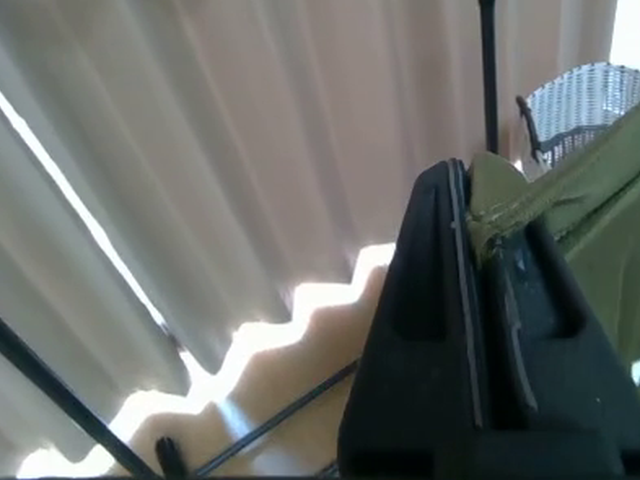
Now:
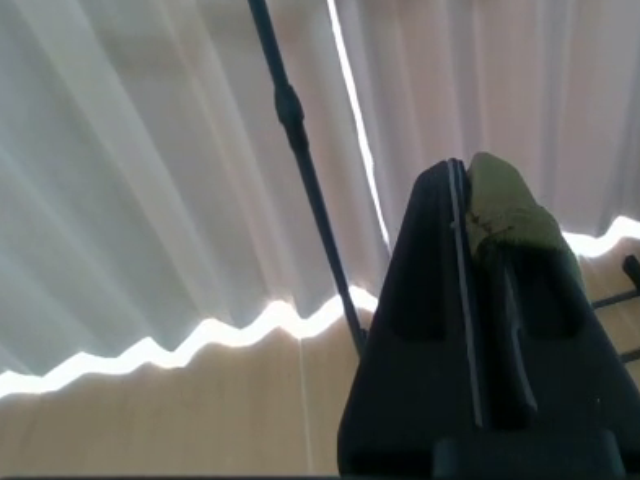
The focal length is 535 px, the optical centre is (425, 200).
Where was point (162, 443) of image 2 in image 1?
out of view
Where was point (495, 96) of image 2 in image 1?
[242, 116]
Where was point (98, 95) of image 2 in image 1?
out of view
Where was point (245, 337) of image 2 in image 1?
out of view
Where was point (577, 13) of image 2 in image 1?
[307, 4]
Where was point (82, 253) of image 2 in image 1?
out of view
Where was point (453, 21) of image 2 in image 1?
[152, 34]
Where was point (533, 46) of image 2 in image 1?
[267, 49]
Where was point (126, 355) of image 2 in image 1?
out of view
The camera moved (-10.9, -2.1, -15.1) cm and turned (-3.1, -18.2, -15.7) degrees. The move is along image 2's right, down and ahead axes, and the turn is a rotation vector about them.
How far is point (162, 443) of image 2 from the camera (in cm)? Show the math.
Same point in image 1: out of view, so can't triangulate
Depth ≈ 123.2 cm
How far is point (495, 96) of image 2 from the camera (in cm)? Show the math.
Same point in image 1: (242, 116)
Lens distortion: small
Corrected for the turn = (242, 116) rotated by (3.1, 18.2, 15.7) degrees = (447, 69)
Shift in x = 447 − 495 = -48 px
Pixels from centre = 447 − 425 = 22 px
Depth = (focal length × move right − pixels from centre × move ahead) ÷ shift = (535 × (-10.9) − 22 × (-15.1)) ÷ (-48) = (-5831.5 − (-332.2)) ÷ (-48) = -5499.3 ÷ (-48) = 114.6 cm
